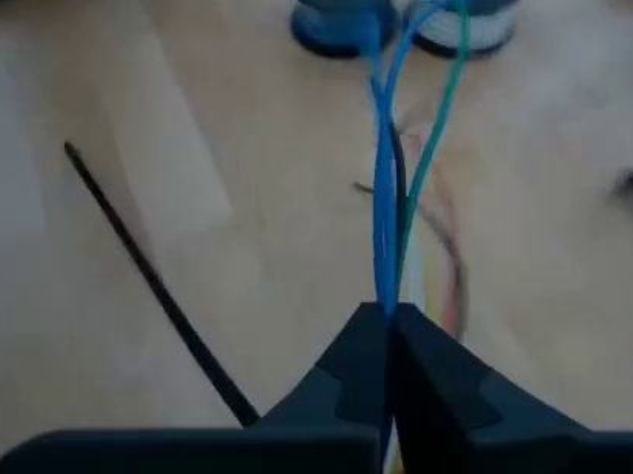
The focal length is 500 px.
[INFO] the ziptie at column 159, row 287 camera depth: 0.233m
[INFO] the ziptie at column 159, row 287 distance from the spot at column 137, row 178: 0.066m
[INFO] depth reading for the spot at column 137, row 178: 0.265m
